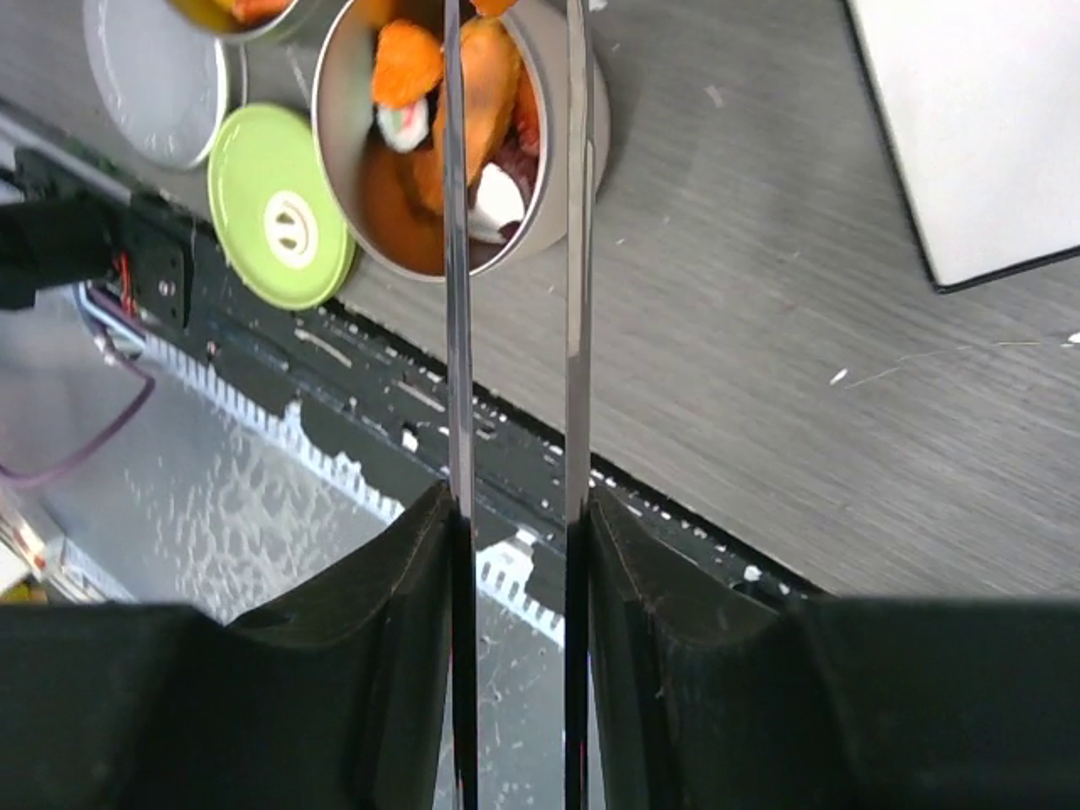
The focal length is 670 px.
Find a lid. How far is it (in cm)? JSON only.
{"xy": [282, 232], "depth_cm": 39.1}
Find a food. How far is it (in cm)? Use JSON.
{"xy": [407, 54], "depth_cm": 26.4}
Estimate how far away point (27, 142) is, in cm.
51.0
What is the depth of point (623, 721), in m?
0.070
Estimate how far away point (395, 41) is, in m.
0.265
